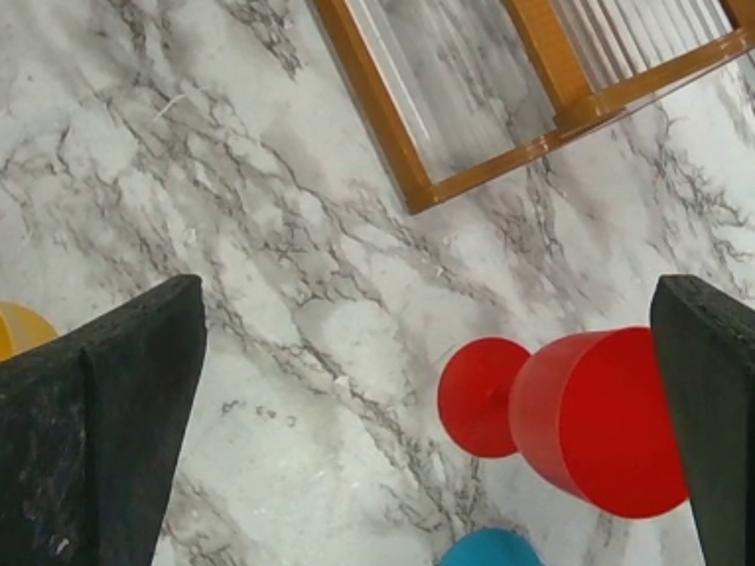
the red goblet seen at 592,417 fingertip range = 21 cm.
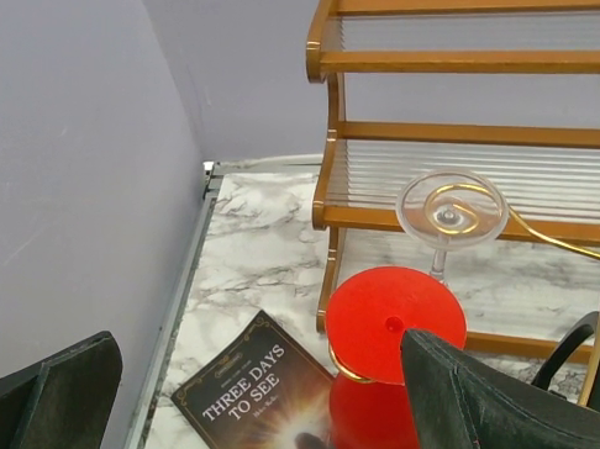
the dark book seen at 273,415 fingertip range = 38 cm.
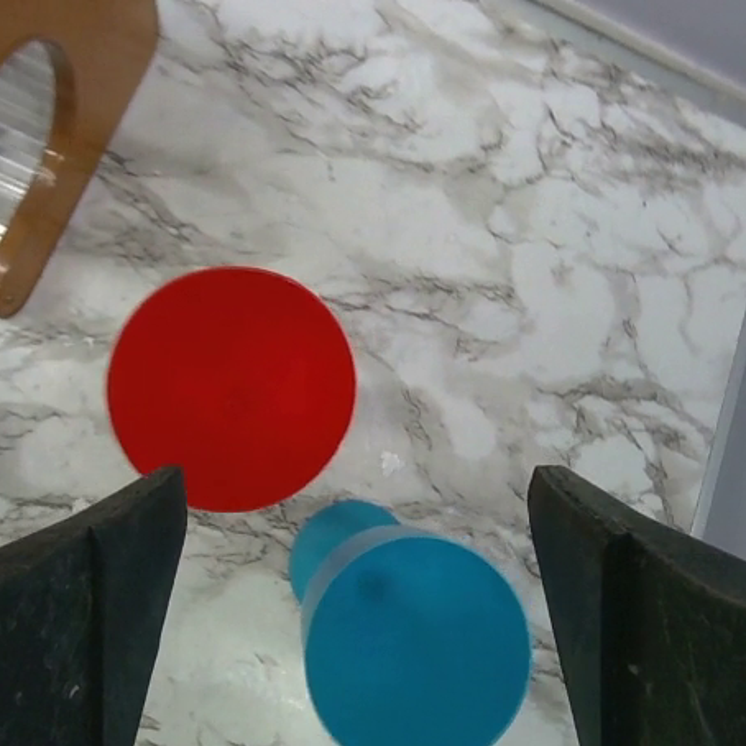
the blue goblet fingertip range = 13 cm.
